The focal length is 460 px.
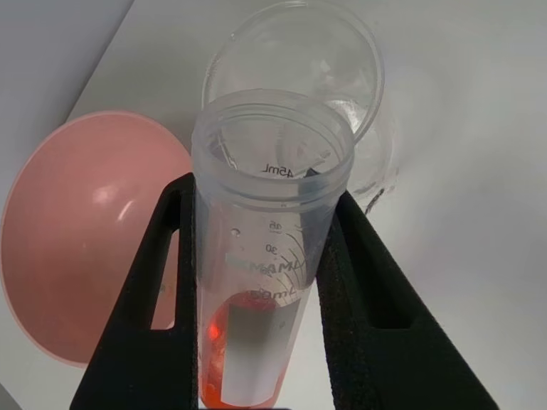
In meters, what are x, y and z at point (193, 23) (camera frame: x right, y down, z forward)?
(-0.062, -0.140, 0.348)

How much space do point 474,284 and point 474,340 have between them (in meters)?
0.030

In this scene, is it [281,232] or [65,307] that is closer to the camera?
[281,232]

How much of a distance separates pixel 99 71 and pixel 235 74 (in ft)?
0.647

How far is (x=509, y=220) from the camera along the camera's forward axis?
0.880ft

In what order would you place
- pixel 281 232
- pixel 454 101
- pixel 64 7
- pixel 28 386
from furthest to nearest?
pixel 28 386 → pixel 64 7 → pixel 454 101 → pixel 281 232

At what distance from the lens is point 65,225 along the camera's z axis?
1.013 feet

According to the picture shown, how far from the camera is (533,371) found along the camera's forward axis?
0.835 ft

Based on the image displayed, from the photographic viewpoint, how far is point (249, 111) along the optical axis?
11.9 cm

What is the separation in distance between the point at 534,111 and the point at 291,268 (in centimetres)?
22.6

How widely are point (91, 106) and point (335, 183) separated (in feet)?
1.050

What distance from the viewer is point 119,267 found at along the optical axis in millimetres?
321

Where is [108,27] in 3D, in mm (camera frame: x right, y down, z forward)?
(-136, -146, 362)

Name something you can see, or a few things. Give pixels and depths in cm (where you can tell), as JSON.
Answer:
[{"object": "pink bowl", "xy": [81, 236], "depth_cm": 31.5}, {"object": "clear glass beaker", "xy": [302, 65]}]

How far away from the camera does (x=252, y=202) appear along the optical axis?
0.314 feet

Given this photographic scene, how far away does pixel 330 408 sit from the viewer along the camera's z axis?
0.280 m

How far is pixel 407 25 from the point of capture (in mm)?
301

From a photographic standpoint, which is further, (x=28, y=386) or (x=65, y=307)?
(x=28, y=386)
